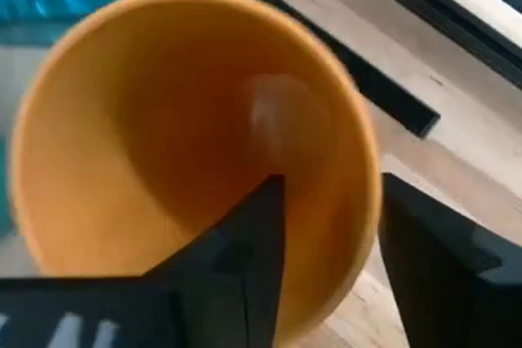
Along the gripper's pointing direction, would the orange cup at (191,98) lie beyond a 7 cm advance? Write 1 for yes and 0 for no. 0
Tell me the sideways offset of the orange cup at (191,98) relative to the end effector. left: 1.8 in
